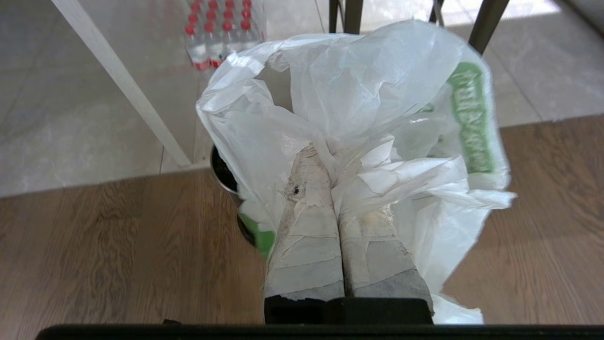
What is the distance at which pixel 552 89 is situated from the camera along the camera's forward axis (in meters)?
1.04

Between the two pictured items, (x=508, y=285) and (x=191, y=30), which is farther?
(x=191, y=30)

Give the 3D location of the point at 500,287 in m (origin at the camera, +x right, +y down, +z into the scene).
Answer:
(0.478, 0.277, 0.730)

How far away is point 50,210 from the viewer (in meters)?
0.89

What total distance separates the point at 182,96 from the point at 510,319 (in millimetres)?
1058

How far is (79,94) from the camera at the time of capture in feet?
3.76

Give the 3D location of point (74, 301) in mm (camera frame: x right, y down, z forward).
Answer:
(-578, 325, 766)

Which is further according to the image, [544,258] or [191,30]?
[191,30]

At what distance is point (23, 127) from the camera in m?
1.07

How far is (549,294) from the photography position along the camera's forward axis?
28.62 inches

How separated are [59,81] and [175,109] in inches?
27.66

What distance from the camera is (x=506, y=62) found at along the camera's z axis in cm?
111.4

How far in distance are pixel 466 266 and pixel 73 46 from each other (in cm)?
170.1

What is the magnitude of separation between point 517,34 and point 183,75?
1.27 m

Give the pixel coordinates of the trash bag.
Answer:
(378,109)

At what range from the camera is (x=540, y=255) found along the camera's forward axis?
0.77 metres

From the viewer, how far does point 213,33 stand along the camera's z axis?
98.3cm

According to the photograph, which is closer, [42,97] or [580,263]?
[580,263]
